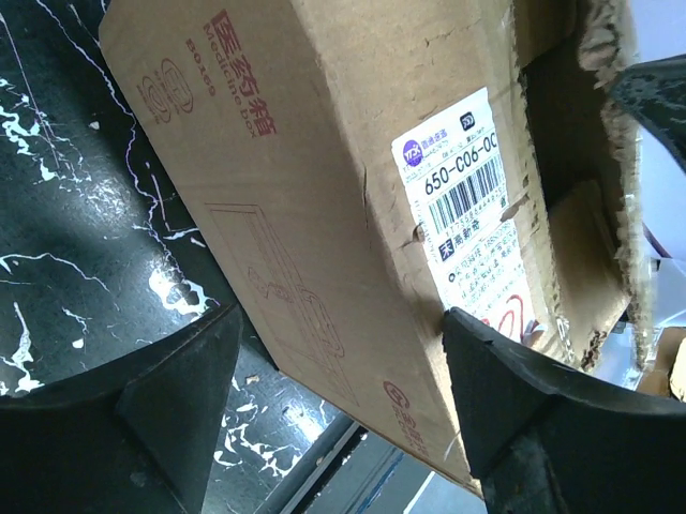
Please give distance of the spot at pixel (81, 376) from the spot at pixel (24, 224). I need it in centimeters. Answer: 18.5 centimeters
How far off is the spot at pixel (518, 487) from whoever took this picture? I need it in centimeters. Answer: 8.4 centimeters
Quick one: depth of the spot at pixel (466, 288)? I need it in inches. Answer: 6.0 inches
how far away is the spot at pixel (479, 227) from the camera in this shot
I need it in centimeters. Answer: 15.3 centimeters
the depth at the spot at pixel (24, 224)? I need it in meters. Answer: 0.220 meters
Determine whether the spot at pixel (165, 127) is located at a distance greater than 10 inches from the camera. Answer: no
